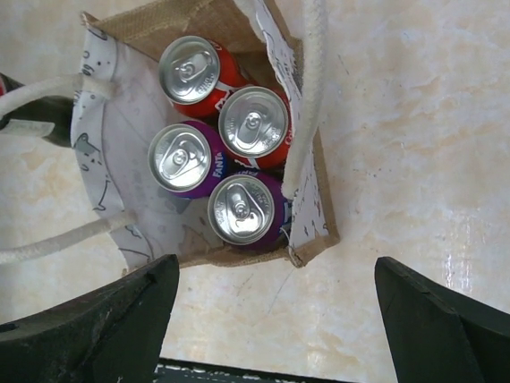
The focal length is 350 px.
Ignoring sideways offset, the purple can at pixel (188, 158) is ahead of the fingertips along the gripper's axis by 134 millimeters.
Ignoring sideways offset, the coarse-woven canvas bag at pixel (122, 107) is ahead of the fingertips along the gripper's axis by 185 millimeters.
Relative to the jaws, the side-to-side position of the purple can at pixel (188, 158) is 73 millimeters left.
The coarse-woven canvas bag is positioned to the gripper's left.
